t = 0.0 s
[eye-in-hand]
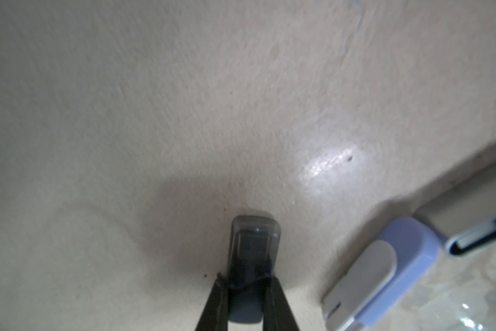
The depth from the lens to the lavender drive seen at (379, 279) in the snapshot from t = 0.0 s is 7.4cm.
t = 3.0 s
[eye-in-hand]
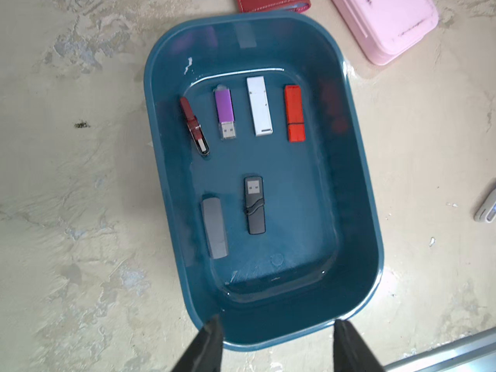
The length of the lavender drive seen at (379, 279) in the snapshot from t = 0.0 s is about 5.8cm.
